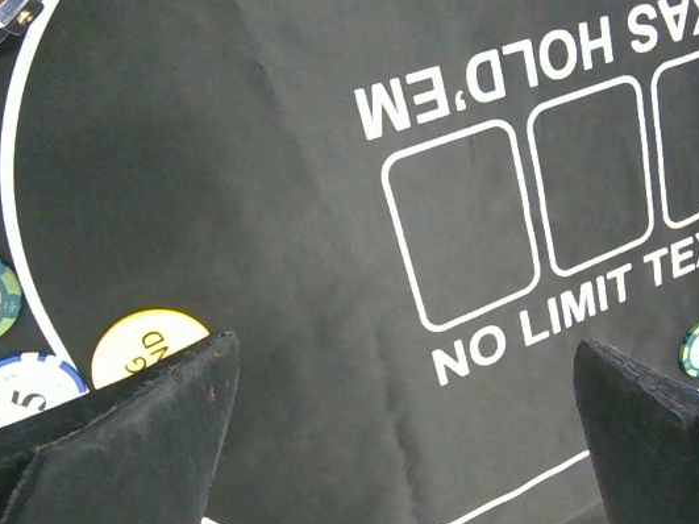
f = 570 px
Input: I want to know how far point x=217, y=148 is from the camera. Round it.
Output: It's 24 cm away.
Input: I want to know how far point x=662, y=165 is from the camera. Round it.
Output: It's 30 cm away.
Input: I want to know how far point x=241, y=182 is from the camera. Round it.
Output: It's 24 cm away.
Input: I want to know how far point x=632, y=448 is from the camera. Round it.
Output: It's 10 cm away.
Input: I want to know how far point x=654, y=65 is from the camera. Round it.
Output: It's 28 cm away.
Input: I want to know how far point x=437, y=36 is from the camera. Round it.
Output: It's 25 cm away.
